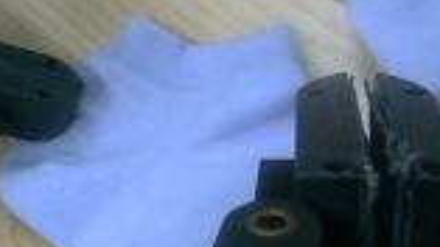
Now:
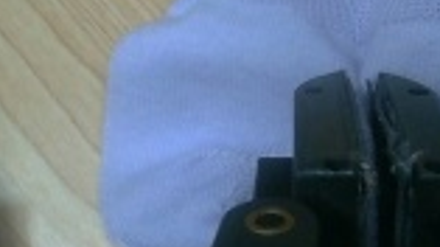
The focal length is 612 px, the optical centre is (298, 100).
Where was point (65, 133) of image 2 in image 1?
[324, 4]
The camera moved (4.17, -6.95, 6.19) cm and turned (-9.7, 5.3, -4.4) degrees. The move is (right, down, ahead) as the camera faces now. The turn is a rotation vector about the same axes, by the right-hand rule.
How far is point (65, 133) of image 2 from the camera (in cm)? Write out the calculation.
Match in image 1: (324, 4)
Lens distortion: small
With the camera's turn undone = (324, 4) rotated by (9.7, -5.3, 4.4) degrees = (279, -106)
Disparity in y = -106 - 133 = -239 px
Pixels from centre = -106 - 100 = -206 px
Depth = (focal length · move down - pixels from centre · move ahead) / disparity = (612 · (-6.95) - (-206) · 6.19) / (-239) = (-4253.4 - (-1275.14)) / (-239) = -2978.26 / (-239) = 12.5 cm
